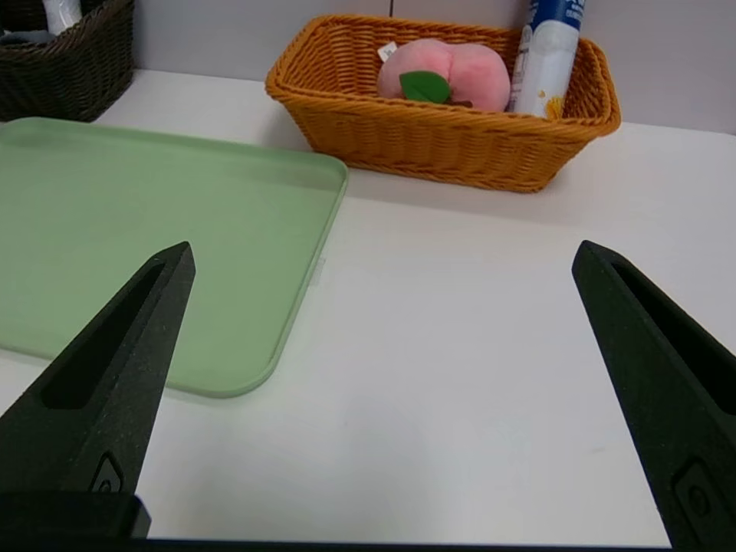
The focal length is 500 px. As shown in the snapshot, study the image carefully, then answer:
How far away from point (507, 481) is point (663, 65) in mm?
474

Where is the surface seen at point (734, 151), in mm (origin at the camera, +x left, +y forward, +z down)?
(-385, 545, -131)

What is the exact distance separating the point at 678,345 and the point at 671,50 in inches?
21.38

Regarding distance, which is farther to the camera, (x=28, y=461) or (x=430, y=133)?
(x=430, y=133)

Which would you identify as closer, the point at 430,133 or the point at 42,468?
the point at 42,468

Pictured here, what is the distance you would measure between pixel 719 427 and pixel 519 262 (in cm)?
33.8

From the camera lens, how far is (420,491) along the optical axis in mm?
268

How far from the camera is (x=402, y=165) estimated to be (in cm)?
47.1

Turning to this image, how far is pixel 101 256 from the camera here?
0.38m

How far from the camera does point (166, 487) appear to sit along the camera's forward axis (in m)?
0.26

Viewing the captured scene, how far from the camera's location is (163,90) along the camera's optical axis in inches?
23.52

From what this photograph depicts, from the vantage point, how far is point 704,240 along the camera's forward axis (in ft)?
1.45

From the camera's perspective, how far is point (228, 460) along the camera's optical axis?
0.898 ft

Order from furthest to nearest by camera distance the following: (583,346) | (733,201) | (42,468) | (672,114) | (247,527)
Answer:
(672,114) > (733,201) > (583,346) > (247,527) > (42,468)

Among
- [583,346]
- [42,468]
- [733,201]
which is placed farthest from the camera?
[733,201]

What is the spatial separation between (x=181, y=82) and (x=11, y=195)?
10.40 inches

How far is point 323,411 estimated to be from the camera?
0.30m

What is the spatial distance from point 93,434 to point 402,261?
0.34 metres

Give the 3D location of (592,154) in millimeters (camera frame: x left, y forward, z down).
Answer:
(-230, 528, -125)

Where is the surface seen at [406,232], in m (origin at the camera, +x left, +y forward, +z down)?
(-0.032, 0.427, -0.037)

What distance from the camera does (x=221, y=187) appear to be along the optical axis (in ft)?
1.50

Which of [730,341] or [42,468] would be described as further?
[730,341]

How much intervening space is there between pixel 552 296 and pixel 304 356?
0.629ft
